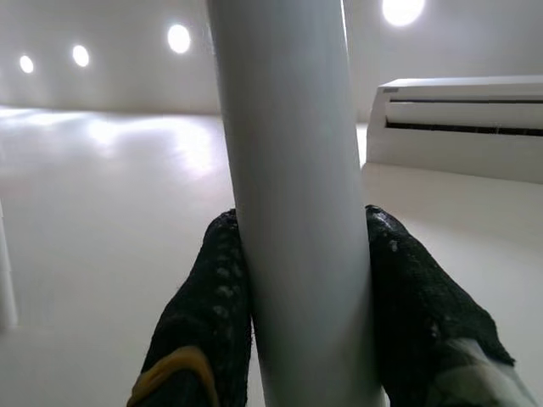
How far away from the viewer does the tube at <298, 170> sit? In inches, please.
2.6 inches
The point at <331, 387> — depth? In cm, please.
6.9 centimetres
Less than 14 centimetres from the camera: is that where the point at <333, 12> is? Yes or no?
yes
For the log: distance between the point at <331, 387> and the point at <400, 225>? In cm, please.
3.7 centimetres
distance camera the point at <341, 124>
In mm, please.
67 millimetres
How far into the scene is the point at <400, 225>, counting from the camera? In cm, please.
7.6 centimetres
